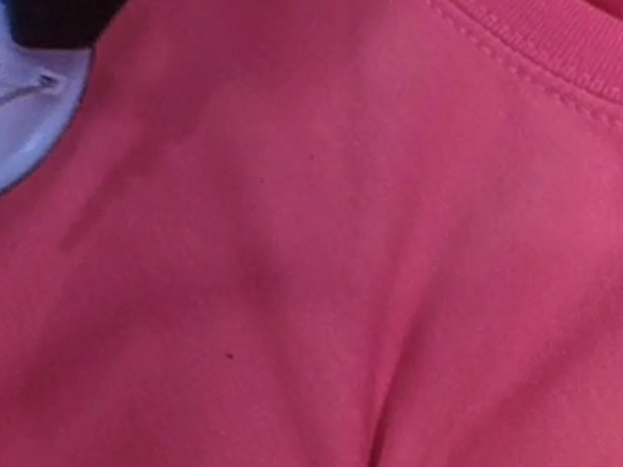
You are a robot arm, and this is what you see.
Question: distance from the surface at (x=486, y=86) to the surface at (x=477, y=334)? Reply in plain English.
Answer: About 0.048m.

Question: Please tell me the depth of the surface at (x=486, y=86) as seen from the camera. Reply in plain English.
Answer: That's 0.124m.

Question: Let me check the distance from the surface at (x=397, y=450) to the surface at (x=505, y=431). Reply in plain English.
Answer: I get 0.018m.

